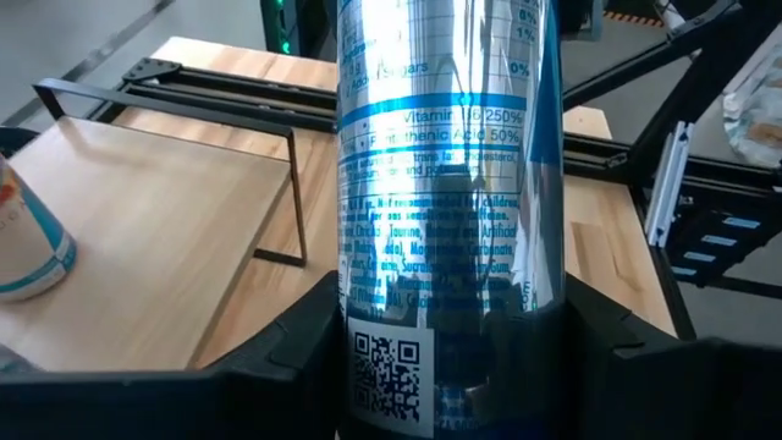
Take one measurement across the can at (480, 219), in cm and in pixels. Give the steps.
Physical size ~ 4.6 cm
Endpoints: (339, 221), (562, 218)
Size in the image = sqrt((562 - 339)**2 + (221 - 218)**2) = 223 px
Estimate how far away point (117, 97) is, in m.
0.30
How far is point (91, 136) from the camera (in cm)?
31.2
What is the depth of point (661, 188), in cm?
49.9
